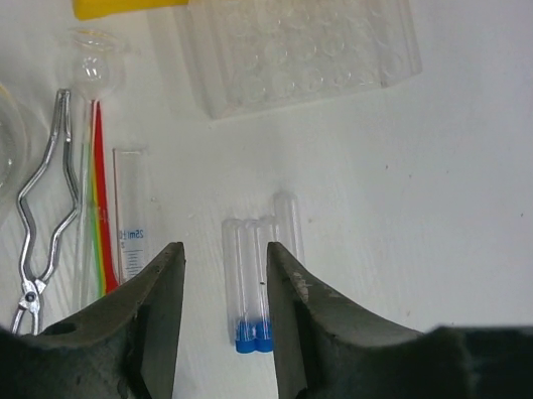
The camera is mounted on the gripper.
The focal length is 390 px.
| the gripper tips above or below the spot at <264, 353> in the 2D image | Above. |
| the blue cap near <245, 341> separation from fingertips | 122 millimeters. |
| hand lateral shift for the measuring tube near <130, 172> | Left: 57 millimeters. |
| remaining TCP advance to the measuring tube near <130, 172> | 85 millimeters. |
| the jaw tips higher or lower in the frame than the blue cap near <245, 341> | Higher. |
